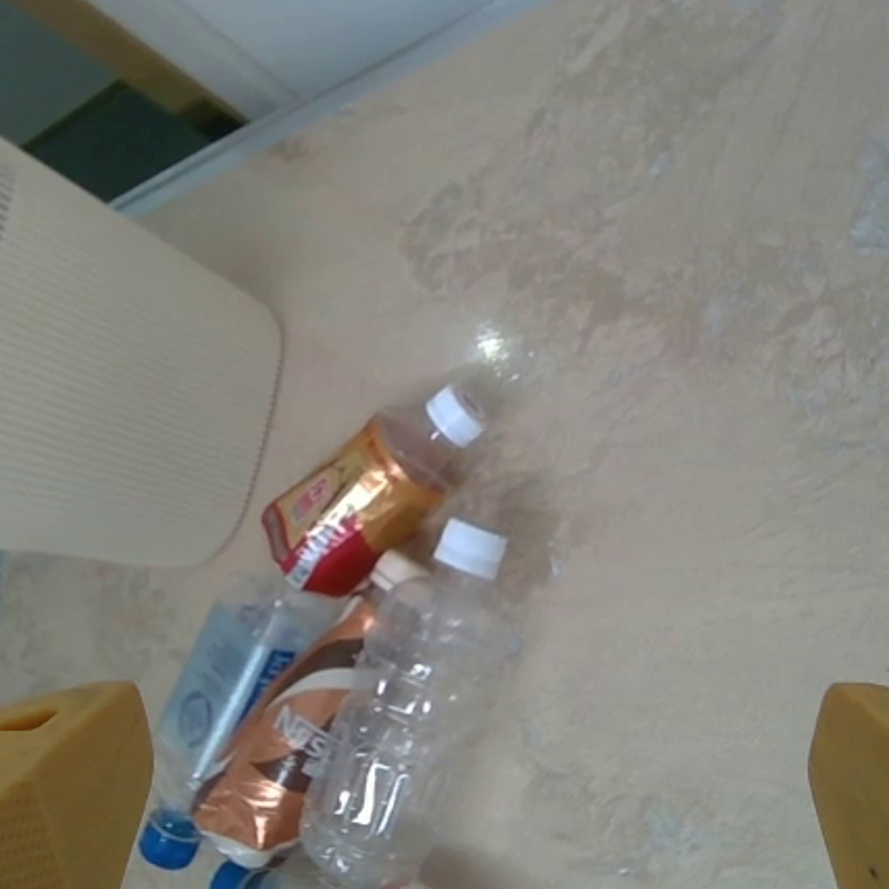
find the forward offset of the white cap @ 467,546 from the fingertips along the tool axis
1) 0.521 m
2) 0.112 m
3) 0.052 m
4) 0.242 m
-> 4) 0.242 m
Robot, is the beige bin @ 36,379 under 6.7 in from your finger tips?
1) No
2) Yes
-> 1) No
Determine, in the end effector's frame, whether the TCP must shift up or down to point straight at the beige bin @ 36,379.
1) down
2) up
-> 1) down
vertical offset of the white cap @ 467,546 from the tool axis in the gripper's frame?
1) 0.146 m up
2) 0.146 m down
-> 2) 0.146 m down
